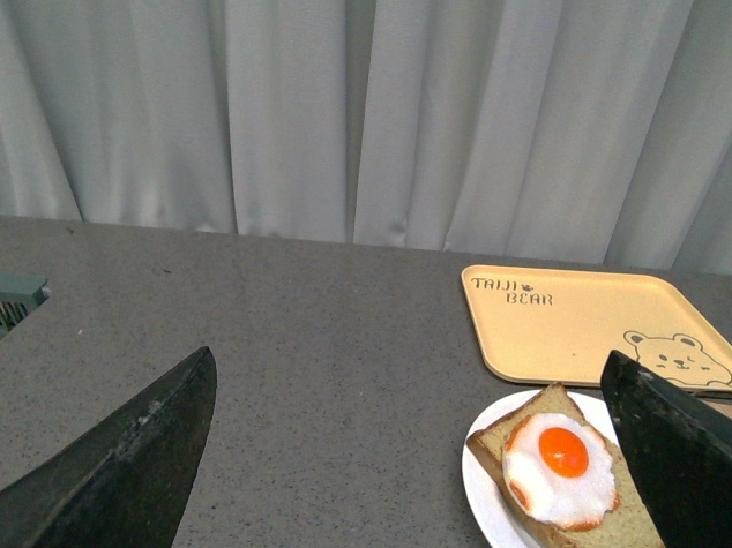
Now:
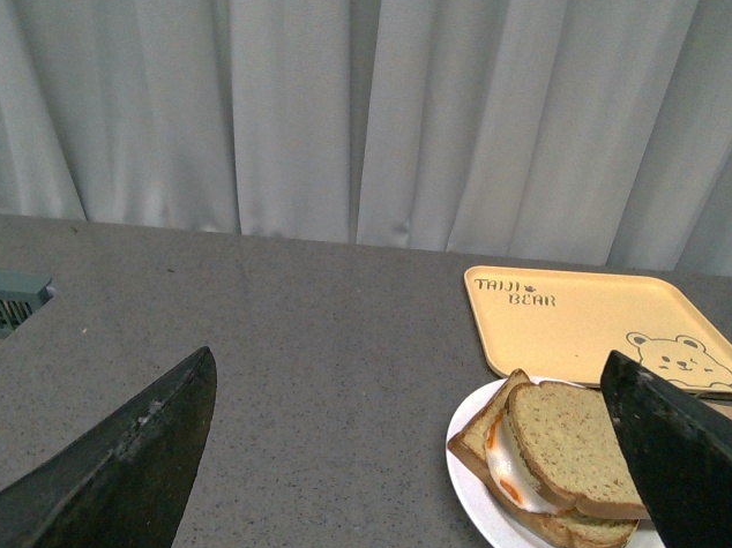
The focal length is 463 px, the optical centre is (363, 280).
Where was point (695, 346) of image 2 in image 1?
[692, 345]
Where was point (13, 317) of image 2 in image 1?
[8, 319]
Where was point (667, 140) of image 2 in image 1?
[664, 138]
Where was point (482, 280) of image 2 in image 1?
[479, 280]
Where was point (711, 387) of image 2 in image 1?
[708, 385]
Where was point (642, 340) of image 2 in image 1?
[639, 339]
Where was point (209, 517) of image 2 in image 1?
[205, 519]
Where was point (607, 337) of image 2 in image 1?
[605, 336]
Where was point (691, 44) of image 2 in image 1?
[687, 42]
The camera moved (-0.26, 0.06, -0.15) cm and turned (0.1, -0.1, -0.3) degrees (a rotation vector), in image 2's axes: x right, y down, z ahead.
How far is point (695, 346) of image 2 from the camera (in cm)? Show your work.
Match in image 1: (692, 345)
Lens distortion: small
Without the rotation = (692, 345) rotated by (-0.1, 0.1, 0.3) degrees = (693, 348)
Disparity in x = 693 − 695 = -2 px, too small to triangulate
Depth ≈ 56.4 cm
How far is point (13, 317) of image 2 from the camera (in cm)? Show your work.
Match in image 1: (8, 319)
Lens distortion: small
Without the rotation = (8, 319) rotated by (-0.1, 0.1, 0.3) degrees = (9, 318)
Disparity in x = 9 − 13 = -4 px, too small to triangulate
Depth ≈ 59.2 cm
